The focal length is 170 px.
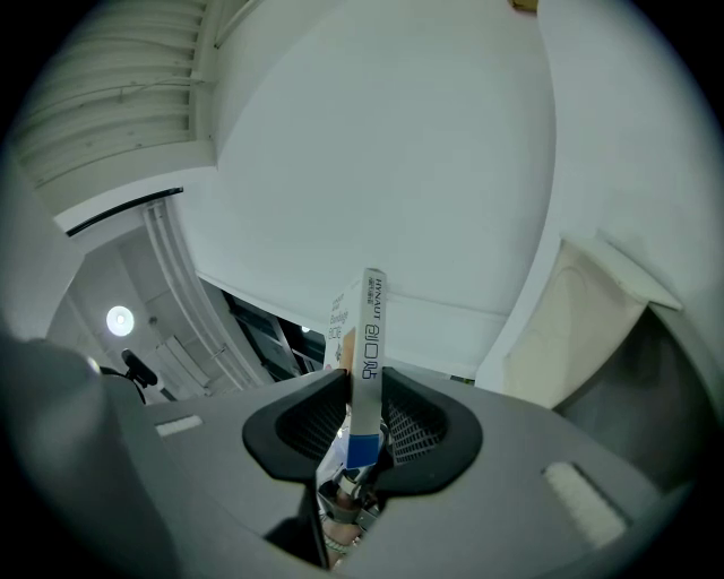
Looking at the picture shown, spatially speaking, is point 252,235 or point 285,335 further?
point 285,335

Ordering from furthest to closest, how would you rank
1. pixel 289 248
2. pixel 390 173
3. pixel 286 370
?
pixel 286 370 > pixel 289 248 > pixel 390 173

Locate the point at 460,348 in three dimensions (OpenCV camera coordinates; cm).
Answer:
(39.6, 26.8, 65.3)

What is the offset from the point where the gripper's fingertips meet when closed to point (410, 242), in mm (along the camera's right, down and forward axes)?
(149, -198, 449)

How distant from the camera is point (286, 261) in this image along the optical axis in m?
0.89

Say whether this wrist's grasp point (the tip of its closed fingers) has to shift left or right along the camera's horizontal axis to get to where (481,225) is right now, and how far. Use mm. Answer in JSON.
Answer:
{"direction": "right", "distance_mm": 337}

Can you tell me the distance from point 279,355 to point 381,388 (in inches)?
133.30

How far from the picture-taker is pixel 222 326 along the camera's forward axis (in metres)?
2.62

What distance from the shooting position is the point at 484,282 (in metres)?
0.50

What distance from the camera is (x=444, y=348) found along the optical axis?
0.69m

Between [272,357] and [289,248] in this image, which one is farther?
[272,357]

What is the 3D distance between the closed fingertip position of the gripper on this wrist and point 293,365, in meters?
2.68

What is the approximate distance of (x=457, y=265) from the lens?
0.52 metres

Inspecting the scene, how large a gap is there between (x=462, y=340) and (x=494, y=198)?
1.747 ft

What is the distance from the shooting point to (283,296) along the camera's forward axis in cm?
107.7

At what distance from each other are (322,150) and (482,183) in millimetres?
541

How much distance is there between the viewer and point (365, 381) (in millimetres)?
100

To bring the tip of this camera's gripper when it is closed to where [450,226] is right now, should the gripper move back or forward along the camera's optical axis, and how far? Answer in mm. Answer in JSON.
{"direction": "forward", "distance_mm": 368}

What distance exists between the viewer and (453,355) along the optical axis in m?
0.69

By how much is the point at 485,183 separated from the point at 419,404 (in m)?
0.54

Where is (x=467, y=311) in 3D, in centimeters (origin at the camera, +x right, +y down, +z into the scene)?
(36.3, 9.4, 56.9)

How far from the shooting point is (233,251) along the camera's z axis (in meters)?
1.14

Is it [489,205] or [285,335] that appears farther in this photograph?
[285,335]

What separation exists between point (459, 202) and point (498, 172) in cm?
13.9

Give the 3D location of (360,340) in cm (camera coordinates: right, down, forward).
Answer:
(-0.5, 3.6, 10.8)

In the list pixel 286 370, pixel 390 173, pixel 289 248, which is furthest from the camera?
pixel 286 370

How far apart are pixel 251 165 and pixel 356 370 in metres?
1.07
